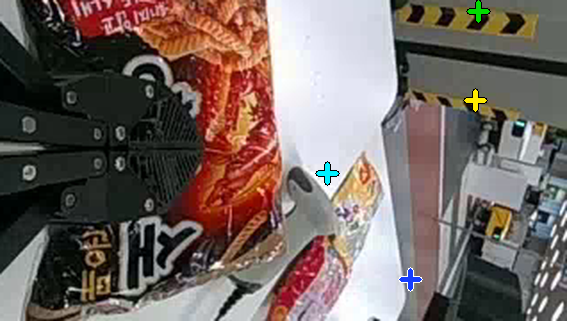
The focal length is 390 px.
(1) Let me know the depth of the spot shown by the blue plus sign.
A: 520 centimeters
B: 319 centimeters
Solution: A: 520 centimeters
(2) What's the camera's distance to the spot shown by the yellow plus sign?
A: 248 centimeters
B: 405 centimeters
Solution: A: 248 centimeters
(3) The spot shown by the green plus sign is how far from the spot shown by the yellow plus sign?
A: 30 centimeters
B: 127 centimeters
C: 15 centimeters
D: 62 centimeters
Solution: D: 62 centimeters
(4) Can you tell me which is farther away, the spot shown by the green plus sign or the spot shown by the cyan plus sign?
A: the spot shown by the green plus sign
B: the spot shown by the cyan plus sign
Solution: A: the spot shown by the green plus sign
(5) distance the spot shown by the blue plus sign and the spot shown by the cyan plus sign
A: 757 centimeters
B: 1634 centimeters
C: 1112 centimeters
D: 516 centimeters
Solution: D: 516 centimeters
